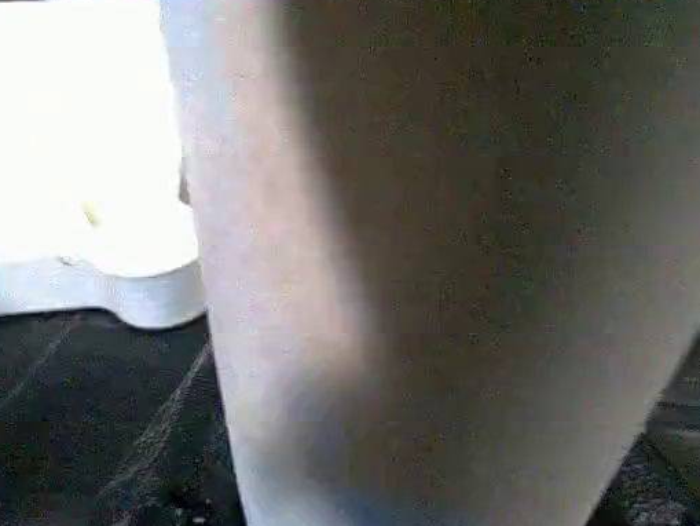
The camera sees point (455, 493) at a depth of 6 cm.
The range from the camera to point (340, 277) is 5 cm.
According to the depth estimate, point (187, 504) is 7 cm from the camera.
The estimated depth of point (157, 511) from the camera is 7 cm.
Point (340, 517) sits 6 cm from the camera.
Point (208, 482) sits 7 cm from the camera.
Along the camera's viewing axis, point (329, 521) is 6 cm out.
